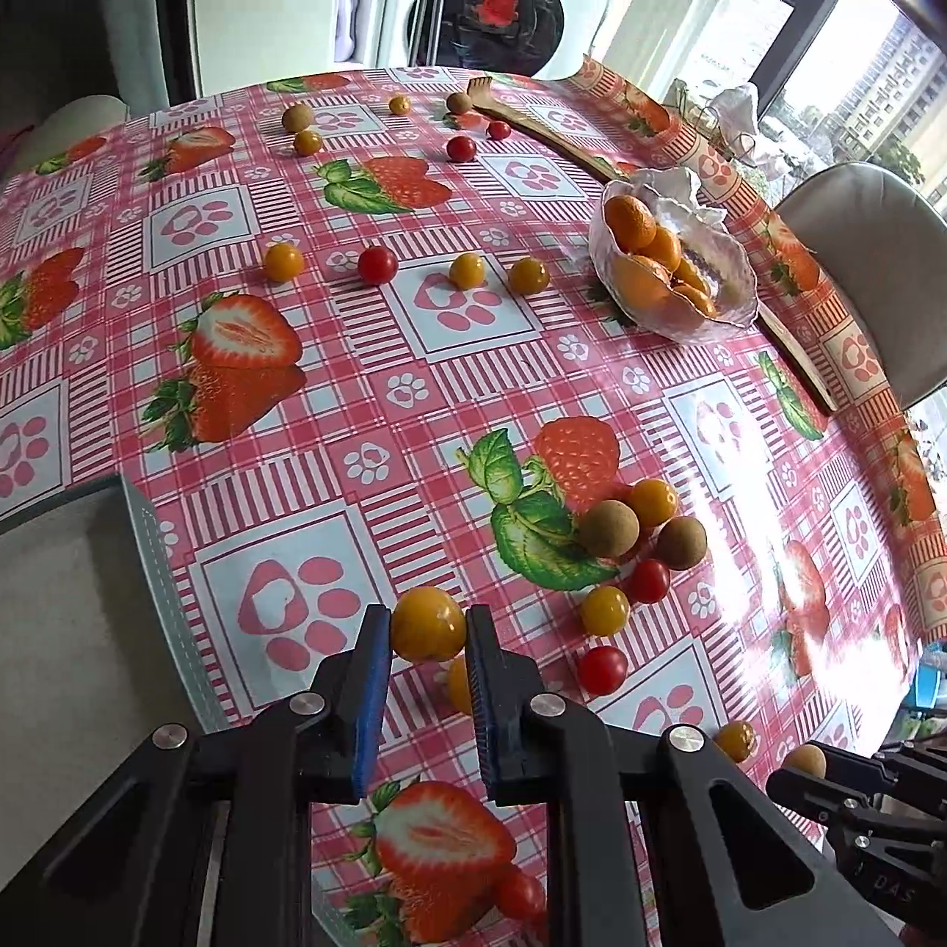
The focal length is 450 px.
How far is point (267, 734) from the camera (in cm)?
6.2
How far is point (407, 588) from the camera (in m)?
0.18
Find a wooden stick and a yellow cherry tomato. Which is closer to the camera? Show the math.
Wooden stick: at (799, 352), depth ≈ 27.4 cm
Yellow cherry tomato: at (428, 625), depth ≈ 11.3 cm
Comparison: 11.3 < 27.4
Closer to the camera: yellow cherry tomato
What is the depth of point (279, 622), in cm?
16.4
